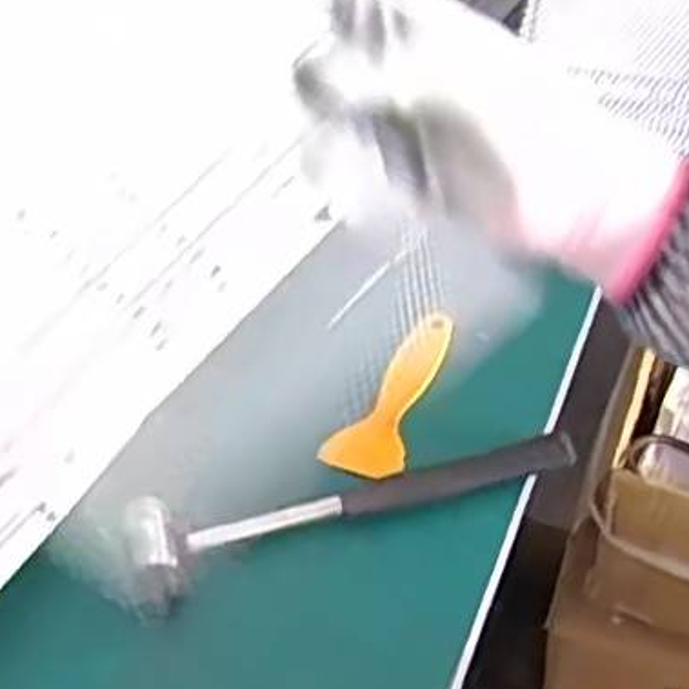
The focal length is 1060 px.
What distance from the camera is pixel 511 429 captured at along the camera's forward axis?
0.753m

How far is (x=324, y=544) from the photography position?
23.43 inches

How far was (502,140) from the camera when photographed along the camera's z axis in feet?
1.371

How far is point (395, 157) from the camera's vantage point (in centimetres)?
43.5

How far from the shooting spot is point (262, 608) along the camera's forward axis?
58.7 cm

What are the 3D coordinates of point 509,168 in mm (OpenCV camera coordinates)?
(66, -69, 421)

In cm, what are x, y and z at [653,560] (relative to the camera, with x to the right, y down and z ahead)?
(22.8, 16.0, 75.1)

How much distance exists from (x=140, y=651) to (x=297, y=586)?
8.7 cm

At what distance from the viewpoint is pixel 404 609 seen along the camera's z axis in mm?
597

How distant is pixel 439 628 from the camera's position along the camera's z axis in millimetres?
594

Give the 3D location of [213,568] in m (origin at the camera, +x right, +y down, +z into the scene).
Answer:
(-0.069, 0.122, 0.583)

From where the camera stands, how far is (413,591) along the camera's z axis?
59.8 centimetres

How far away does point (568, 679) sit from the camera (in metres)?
0.920

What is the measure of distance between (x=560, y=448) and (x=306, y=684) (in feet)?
0.643
